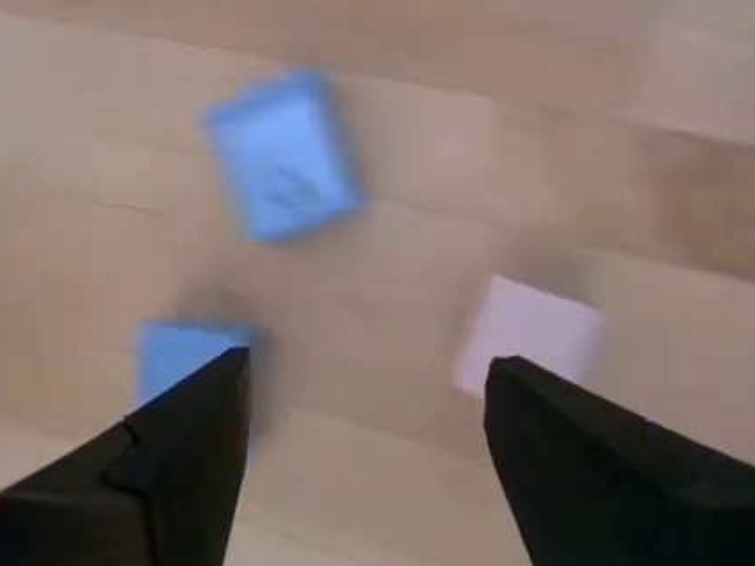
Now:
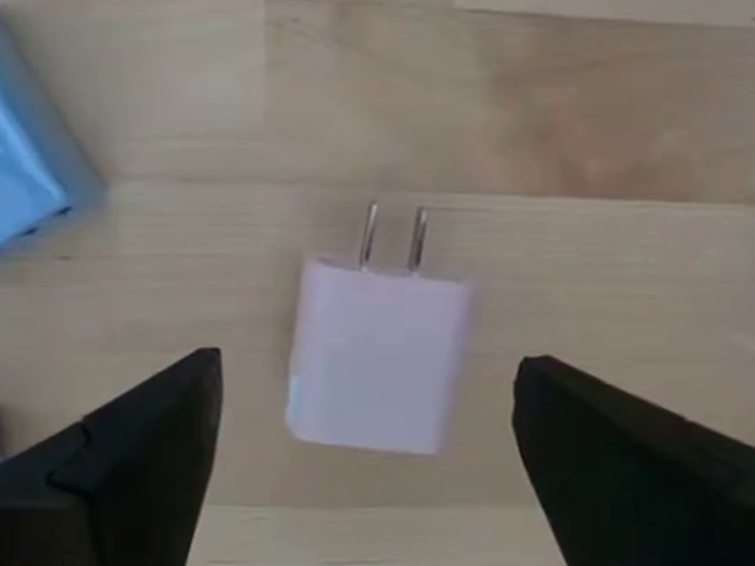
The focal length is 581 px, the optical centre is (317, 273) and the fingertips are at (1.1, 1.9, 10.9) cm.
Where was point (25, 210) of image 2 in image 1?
[321, 207]
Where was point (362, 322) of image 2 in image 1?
[518, 320]
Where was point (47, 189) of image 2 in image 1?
[335, 197]
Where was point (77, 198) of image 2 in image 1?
[358, 204]
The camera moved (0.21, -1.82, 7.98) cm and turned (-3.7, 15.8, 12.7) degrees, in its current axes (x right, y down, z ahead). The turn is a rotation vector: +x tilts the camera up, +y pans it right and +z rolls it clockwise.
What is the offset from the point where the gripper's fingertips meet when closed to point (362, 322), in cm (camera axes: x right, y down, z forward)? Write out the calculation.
Match in image 1: (518, 320)
Lens distortion: small
With the camera's turn undone = (518, 320) rotated by (3.7, -15.8, -12.7) degrees = (352, 255)
Disparity in y = 255 − 322 = -67 px
Pixels from centre = 255 − 273 = -18 px
Depth = (focal length × move down − pixels from centre × move ahead) ÷ disparity = (581 × (-1.82) − (-18) × 7.98) ÷ (-67) = (-1057.42 − (-143.64)) ÷ (-67) = -913.78 ÷ (-67) = 13.6 cm
Right of the camera = (x − centre x) × depth ÷ focal length = (362 − 317) × 13.6 ÷ 581 = 1.1 cm
Down from the camera = (y − centre y) × depth ÷ focal length = (322 − 273) × 13.6 ÷ 581 = 1.1 cm
Offset = (right, down, depth) − fingertips = (1.1, 1.1, 13.6) − (1.1, 1.9, 10.9) = (0.0, -0.8, 2.7) cm
Between the fingers? no
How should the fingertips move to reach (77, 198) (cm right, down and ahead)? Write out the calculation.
Match in image 1: (358, 204)
Lens distortion: small
With the camera's turn undone = (358, 204) rotated by (3.7, -15.8, -12.7) degrees = (176, 174)
Disparity in x = 176 − 77 = 99 px
Pixels from centre = 176 − 317 = -141 px
Depth = (focal length × move right − pixels from centre × move ahead) ÷ disparity = (581 × 0.21 − (-141) × 7.98) ÷ 99 = (122.01 − (-1125.18)) ÷ 99 = 1247.19 ÷ 99 = 12.6 cm
Right of the camera = (x − centre x) × depth ÷ focal length = (77 − 317) × 12.6 ÷ 581 = -5.2 cm
Down from the camera = (y − centre y) × depth ÷ focal length = (198 − 273) × 12.6 ÷ 581 = -1.6 cm
Offset = (right, down, depth) − fingertips = (-5.2, -1.6, 12.6) − (1.1, 1.9, 10.9) = (-6.3, -3.5, 1.7) cm
Between the fingers? no
